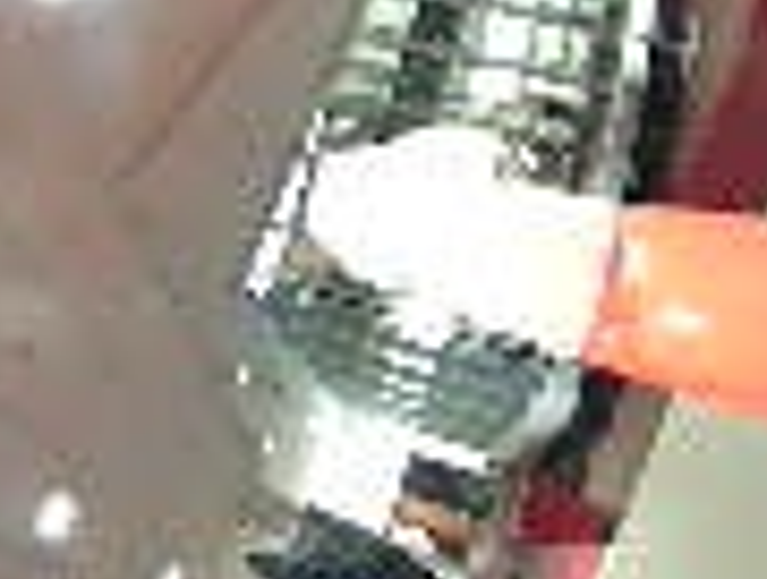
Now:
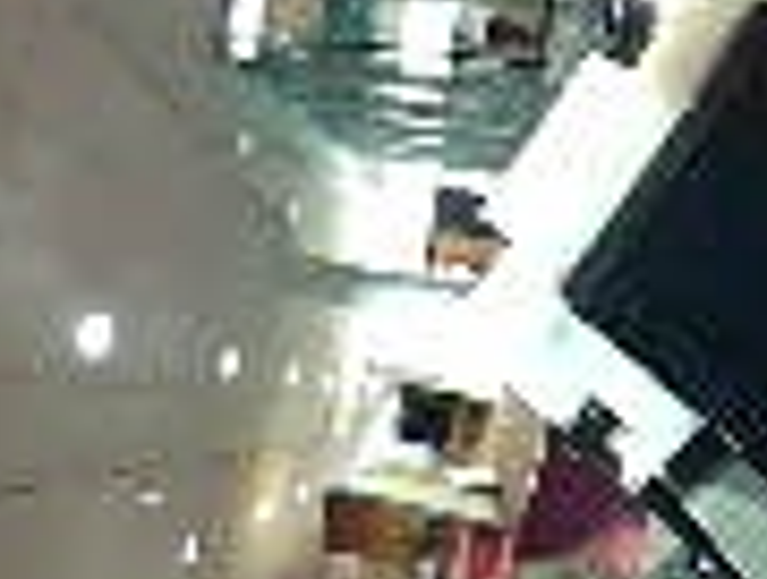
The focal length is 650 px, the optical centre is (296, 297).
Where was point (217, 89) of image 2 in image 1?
[227, 315]
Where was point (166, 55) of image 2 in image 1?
[190, 271]
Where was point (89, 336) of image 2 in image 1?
[49, 516]
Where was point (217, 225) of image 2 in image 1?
[194, 442]
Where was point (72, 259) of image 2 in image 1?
[53, 437]
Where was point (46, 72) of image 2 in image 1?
[83, 263]
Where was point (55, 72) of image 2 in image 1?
[90, 265]
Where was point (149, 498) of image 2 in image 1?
out of view
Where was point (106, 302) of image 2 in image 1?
[72, 488]
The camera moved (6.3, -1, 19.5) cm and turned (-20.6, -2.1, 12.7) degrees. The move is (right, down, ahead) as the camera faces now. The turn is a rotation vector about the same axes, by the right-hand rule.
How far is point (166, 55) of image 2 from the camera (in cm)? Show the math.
Same point in image 1: (190, 271)
Lens distortion: too large to triangulate
Depth by eye ≈ 375.8 cm
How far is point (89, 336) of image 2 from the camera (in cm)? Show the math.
Same point in image 1: (49, 516)
Lens distortion: too large to triangulate
Depth by eye ≈ 361.3 cm
